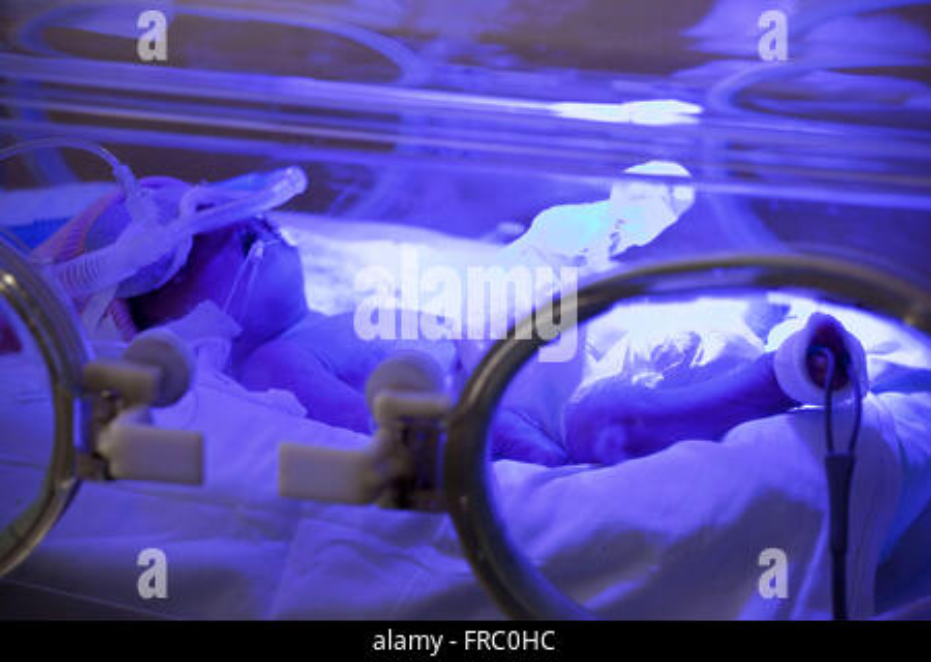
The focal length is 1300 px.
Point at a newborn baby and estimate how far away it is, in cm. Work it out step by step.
Location: (530, 398)
Edge pixels: (127, 298), (791, 404)
Apparent size = √((791 - 127)² + (404 - 298)²) = 672 px
True size ≈ 33.0 cm
Depth = focal length · true size / apparent size = 1300 · 33.0 / 672 = 63.8 cm
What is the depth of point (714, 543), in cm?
56.9
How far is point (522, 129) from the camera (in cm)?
64.4
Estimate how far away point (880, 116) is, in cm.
62.6
